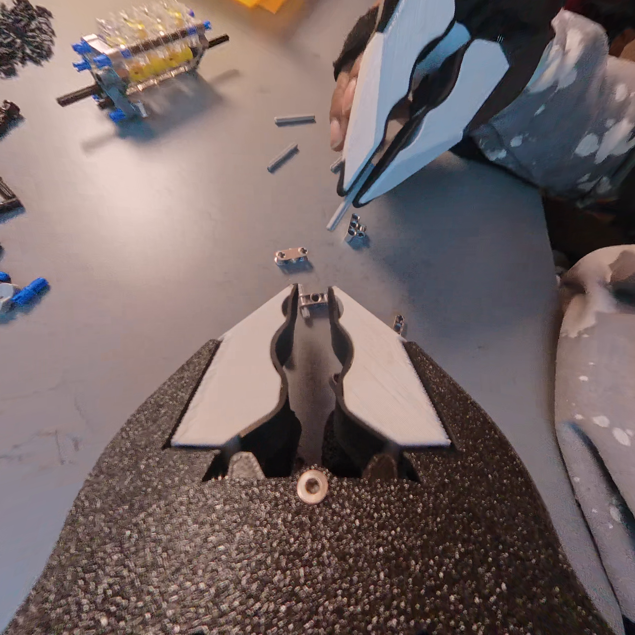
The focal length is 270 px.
Report the depth value at point (346, 189). Measure in centimetres. Digits only.
13.6
What is the distance between point (136, 109) and point (346, 189), measured point to point? Measure in centimetres. Digits only.
16.9
Work out how much farther point (136, 109) lies from the camera than point (387, 174) does. Measure in centimetres. Digits only.
5.3
How far away from the viewer does point (132, 416) sit? Measure in centimetres. Digits only.
7.2
depth from camera for point (453, 256)
Measure in centimetres. Digits only.
23.1
Measure point (132, 416) to point (105, 421), straight line. Measure in centimetres. Digits only.
8.1
